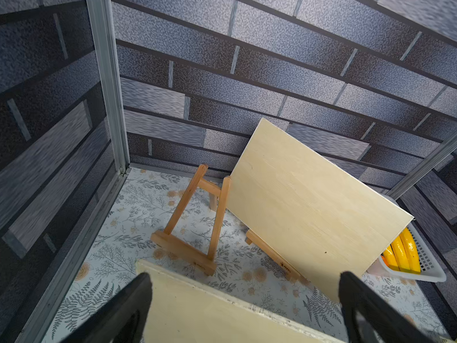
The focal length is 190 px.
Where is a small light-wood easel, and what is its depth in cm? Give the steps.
Pixel: (201, 260)
Edge pixels: (180, 257), (229, 177)
Apparent size = √((229 − 180)² + (257 − 177)²) = 94 px
Actual size ≈ 24.6 cm
Depth = focal length × actual size / apparent size = 190 × 24.6 / 94 = 49.7 cm
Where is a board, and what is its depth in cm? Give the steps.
Pixel: (321, 218)
Edge pixels: (279, 255), (338, 167)
Apparent size = √((338 − 279)² + (255 − 167)²) = 106 px
Actual size ≈ 29.3 cm
Depth = focal length × actual size / apparent size = 190 × 29.3 / 106 = 52.5 cm
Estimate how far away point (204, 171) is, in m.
0.463
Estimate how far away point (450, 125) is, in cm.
73.7
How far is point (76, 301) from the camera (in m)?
0.422
